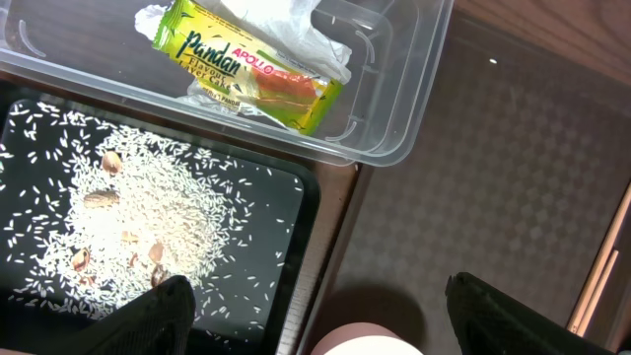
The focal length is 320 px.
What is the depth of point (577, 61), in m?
0.32
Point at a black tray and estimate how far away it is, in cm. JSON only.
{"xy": [286, 202], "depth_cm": 28.9}
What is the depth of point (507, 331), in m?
0.07
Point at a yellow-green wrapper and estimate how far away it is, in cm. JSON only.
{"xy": [246, 74], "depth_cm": 24.7}
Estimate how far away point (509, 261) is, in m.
0.32
